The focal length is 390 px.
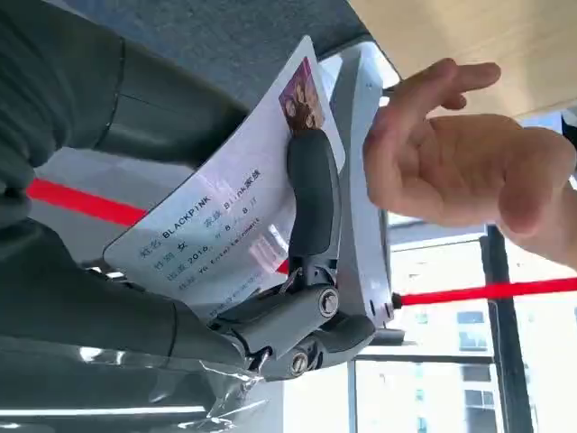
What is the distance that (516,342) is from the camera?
7.865ft

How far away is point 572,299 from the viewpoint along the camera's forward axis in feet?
7.760

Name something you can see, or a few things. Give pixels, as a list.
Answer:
- card (216, 217)

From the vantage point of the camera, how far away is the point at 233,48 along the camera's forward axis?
4.420ft

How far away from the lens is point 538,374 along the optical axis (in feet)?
7.606

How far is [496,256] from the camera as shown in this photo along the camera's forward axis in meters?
2.637

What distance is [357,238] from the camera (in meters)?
1.092

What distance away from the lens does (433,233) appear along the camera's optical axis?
8.976 feet

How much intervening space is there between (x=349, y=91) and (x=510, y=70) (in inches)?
35.35

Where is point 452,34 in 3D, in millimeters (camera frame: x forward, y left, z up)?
(351, -150, 167)

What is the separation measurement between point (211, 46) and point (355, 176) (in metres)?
0.674

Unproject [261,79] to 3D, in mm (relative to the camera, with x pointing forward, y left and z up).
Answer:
(1482, 100, 517)

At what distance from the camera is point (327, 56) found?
51.50 inches

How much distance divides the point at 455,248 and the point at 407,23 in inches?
107.21
